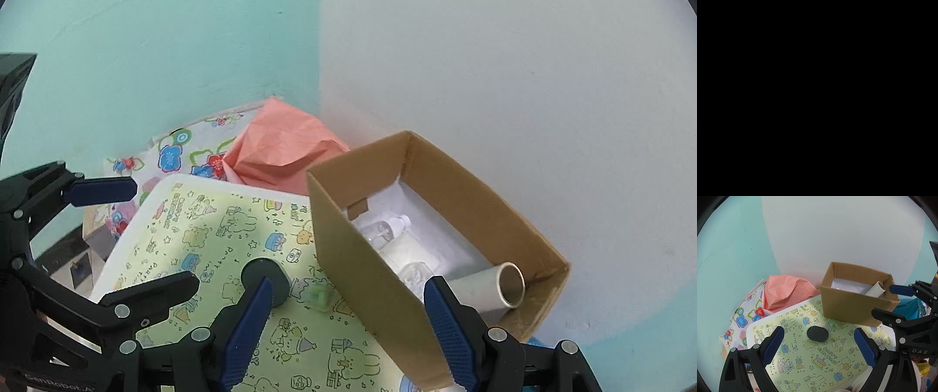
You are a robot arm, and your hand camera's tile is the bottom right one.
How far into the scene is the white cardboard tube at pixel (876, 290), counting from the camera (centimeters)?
26.8 centimeters
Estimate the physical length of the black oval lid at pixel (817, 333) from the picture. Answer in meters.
0.075 meters
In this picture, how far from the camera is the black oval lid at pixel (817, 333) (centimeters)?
29.2 centimeters
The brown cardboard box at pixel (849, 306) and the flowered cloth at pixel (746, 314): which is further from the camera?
The flowered cloth
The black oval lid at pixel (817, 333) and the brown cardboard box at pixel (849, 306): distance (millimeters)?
135 millimeters
